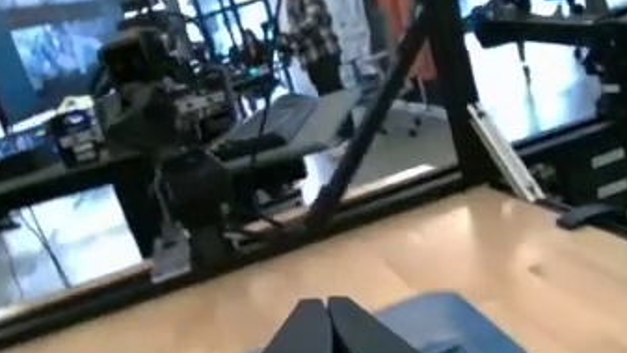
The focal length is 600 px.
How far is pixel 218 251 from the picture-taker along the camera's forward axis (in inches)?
30.26

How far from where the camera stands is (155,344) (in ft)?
2.049

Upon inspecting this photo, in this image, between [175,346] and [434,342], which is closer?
[434,342]

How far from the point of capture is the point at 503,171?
0.752 meters

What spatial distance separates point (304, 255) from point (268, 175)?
0.342m

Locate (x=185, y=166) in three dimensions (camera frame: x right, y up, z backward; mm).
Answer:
(-157, 12, -727)

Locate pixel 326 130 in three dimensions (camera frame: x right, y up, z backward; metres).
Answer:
(0.021, 0.083, -1.137)

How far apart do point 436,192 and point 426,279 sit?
23.6cm

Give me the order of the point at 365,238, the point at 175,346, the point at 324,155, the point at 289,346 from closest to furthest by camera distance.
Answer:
1. the point at 289,346
2. the point at 175,346
3. the point at 365,238
4. the point at 324,155

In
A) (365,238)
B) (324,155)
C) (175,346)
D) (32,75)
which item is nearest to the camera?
(175,346)

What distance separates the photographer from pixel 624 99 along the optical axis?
857 millimetres

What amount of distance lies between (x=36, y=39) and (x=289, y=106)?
573mm

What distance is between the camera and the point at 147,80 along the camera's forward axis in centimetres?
58.0

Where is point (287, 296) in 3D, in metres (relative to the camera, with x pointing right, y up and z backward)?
(-0.029, -0.131, -0.649)

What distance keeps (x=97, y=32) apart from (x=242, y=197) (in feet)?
2.595

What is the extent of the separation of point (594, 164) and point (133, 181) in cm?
80.7

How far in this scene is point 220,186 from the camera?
751mm

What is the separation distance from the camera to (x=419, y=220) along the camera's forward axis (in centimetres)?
75.7

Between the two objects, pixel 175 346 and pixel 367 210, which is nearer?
pixel 175 346

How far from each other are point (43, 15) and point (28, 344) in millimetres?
879

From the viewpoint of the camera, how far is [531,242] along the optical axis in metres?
0.613

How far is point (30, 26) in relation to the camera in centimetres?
127.7

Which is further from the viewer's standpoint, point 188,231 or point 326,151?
point 326,151
